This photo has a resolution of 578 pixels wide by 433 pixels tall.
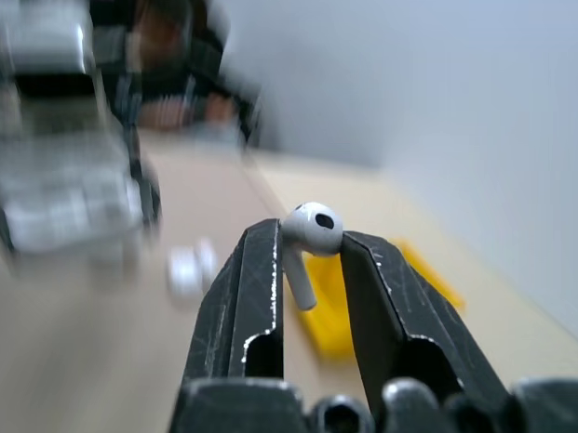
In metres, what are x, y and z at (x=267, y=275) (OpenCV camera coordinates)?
(-0.004, 0.011, 0.067)

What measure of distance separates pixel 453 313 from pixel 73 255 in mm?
148

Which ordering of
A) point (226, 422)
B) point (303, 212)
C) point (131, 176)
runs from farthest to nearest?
point (131, 176) → point (303, 212) → point (226, 422)

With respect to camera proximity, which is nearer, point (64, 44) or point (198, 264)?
point (64, 44)

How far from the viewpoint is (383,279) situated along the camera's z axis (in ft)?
0.225

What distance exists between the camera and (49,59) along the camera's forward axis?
16.9 cm

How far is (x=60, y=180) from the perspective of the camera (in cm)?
15.2

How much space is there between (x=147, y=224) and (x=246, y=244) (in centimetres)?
10.7

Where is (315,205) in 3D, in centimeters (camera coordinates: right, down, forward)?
(0.7, -0.3, 10.1)

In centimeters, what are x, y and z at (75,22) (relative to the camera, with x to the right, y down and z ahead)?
(-10.1, -9.2, 17.1)

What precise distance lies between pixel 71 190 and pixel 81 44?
75mm

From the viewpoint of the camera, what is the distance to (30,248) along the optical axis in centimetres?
14.1

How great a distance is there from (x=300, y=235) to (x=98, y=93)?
15.9 centimetres

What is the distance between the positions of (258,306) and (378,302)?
0.022 meters

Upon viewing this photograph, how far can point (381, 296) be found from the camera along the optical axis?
0.066m

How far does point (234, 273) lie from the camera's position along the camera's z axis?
0.069 metres

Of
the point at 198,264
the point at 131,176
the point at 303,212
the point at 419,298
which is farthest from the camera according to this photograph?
the point at 198,264

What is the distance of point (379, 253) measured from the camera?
0.250 feet

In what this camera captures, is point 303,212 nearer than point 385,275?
No

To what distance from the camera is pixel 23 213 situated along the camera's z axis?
0.460ft

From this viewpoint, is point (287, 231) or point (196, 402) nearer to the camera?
point (196, 402)

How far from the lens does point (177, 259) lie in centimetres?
41.2
